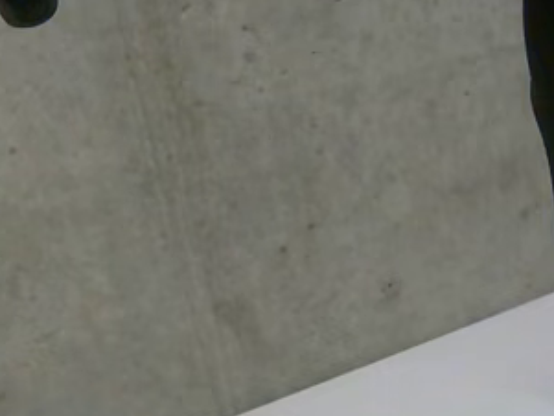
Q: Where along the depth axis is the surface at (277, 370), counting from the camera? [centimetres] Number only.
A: 76.7
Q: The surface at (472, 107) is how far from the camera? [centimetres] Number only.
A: 84.1
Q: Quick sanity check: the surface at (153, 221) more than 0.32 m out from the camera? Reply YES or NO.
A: YES.
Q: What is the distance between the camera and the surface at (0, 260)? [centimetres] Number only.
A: 65.2
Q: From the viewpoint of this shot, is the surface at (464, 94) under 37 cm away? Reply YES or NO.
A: NO.
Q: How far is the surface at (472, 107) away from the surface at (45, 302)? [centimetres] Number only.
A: 51.5
